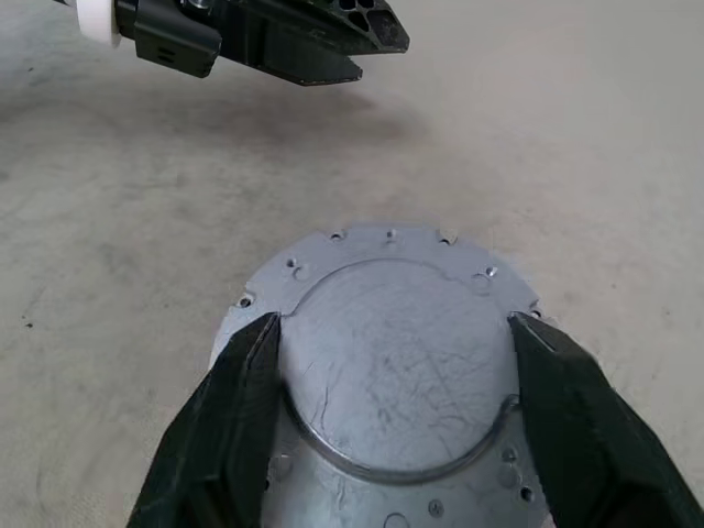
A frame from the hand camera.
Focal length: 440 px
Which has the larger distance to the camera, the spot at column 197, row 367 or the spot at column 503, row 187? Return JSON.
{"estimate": "spot at column 503, row 187"}
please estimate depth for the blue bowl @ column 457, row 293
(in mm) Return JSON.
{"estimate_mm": null}
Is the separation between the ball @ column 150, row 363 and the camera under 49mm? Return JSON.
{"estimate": null}
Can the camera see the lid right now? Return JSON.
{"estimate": true}
